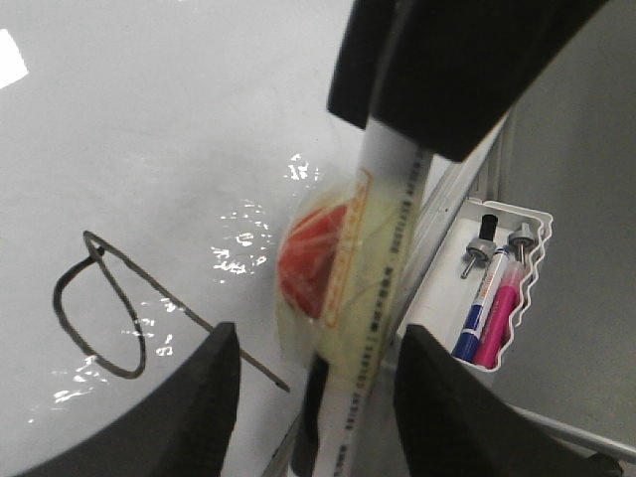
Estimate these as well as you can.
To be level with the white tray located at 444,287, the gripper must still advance 32.2 centimetres.
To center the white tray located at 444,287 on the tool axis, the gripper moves 12.7 centimetres right and 15.7 centimetres down.
